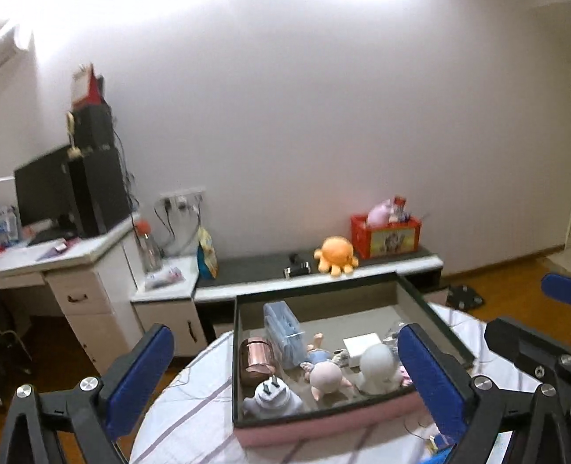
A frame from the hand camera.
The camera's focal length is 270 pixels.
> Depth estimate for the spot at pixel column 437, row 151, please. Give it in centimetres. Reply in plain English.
In camera coordinates, the spot at pixel column 437, row 151 has a depth of 136.5 cm.
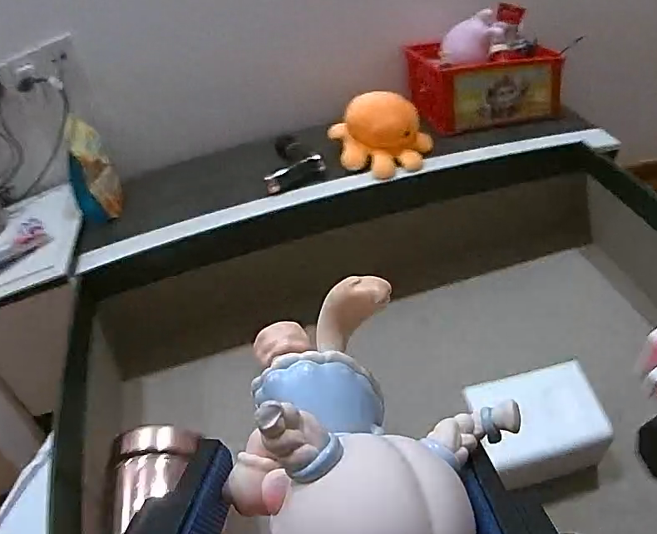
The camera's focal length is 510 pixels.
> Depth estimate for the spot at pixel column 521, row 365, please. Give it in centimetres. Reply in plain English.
In camera coordinates, the spot at pixel column 521, row 365 has a depth of 21.6 cm.
